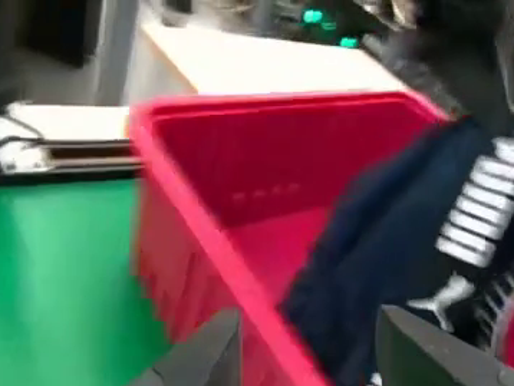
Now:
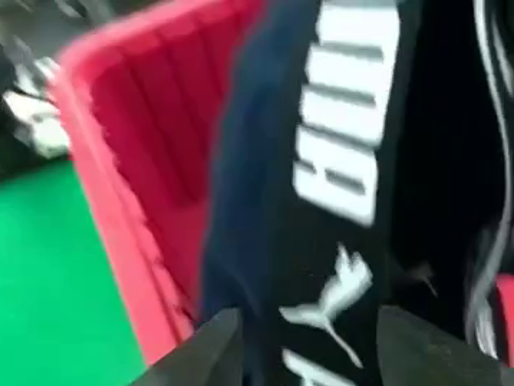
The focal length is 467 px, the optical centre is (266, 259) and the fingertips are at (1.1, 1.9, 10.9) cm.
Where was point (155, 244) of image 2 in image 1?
[233, 245]
